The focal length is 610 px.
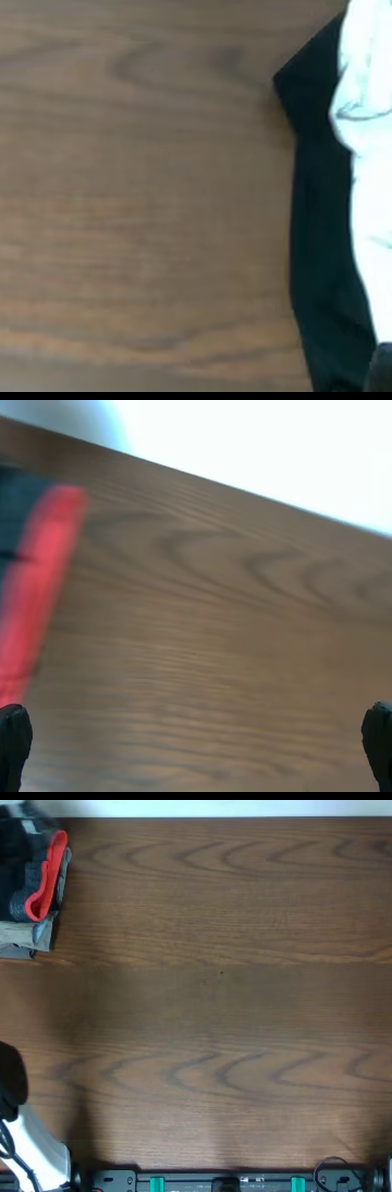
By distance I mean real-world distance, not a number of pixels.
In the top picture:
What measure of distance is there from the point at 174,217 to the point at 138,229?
31 mm

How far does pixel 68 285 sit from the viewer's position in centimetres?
48.7

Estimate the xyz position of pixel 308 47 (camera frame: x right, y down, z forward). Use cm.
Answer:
(9.3, -12.8, 55.2)

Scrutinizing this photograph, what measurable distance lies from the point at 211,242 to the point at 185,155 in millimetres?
78

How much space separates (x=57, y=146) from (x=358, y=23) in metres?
0.282

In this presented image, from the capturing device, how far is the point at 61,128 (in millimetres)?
527

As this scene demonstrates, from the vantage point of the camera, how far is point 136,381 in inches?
18.60

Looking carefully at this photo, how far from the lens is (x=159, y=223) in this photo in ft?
1.680

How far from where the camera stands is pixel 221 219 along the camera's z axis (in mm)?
520

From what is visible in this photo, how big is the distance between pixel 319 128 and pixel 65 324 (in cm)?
26.2

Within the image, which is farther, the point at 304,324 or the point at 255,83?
the point at 255,83

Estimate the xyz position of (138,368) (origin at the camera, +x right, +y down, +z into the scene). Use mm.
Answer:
(-45, 132, 476)

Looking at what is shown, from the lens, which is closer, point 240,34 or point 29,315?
point 29,315

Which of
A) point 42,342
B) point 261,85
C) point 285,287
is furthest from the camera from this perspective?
point 261,85

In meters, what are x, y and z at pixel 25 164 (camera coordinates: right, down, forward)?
(-0.147, -0.026, 0.513)

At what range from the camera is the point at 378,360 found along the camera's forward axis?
4.05 inches

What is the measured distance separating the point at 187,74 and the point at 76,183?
14.3cm

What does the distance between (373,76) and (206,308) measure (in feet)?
0.794

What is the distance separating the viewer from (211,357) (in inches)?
19.11

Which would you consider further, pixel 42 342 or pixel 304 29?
pixel 304 29

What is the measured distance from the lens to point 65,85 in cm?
54.0

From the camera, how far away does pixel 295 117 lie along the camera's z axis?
0.544 meters

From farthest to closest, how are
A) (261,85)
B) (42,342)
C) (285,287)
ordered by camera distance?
(261,85) → (285,287) → (42,342)
